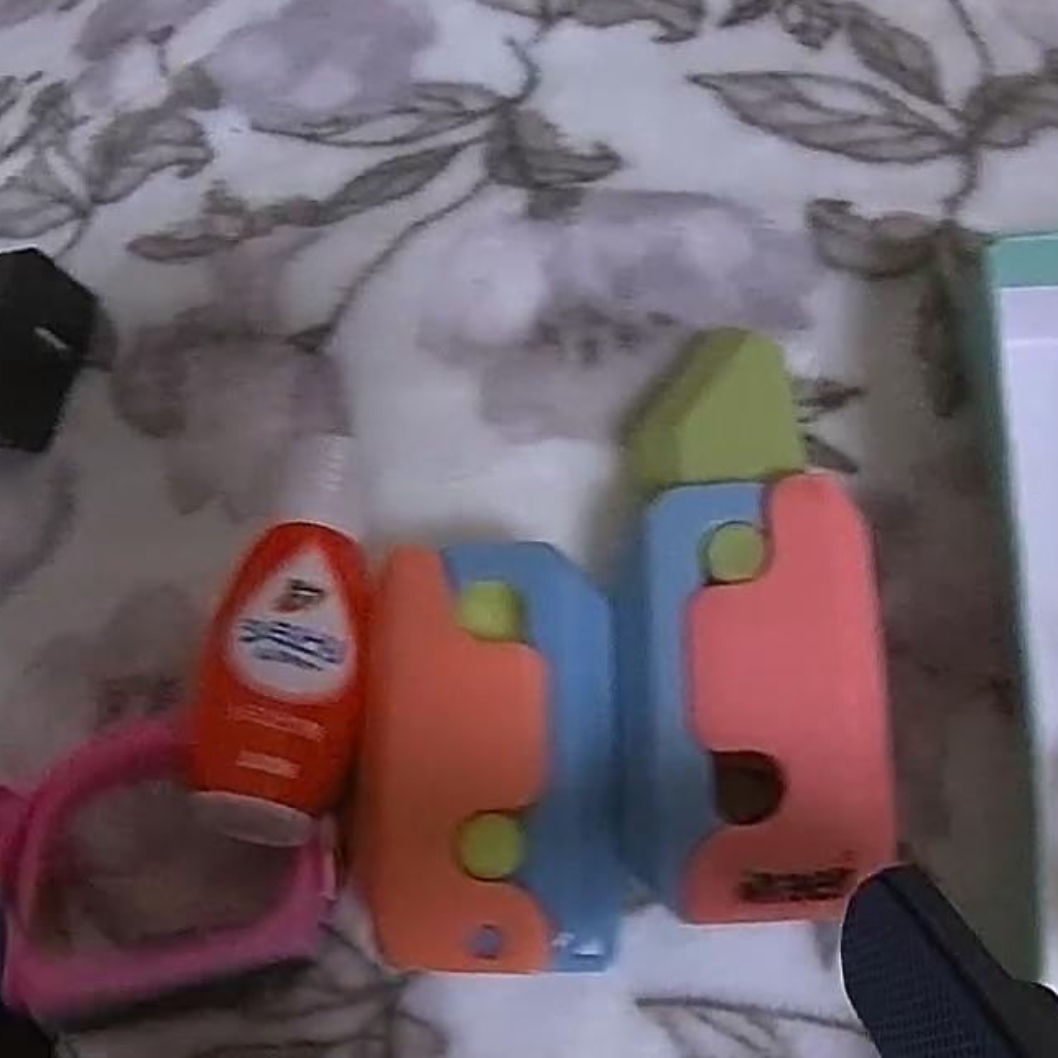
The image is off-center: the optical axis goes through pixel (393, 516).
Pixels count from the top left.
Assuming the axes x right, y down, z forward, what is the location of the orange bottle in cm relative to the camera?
(-2.1, 1.2, 16.4)
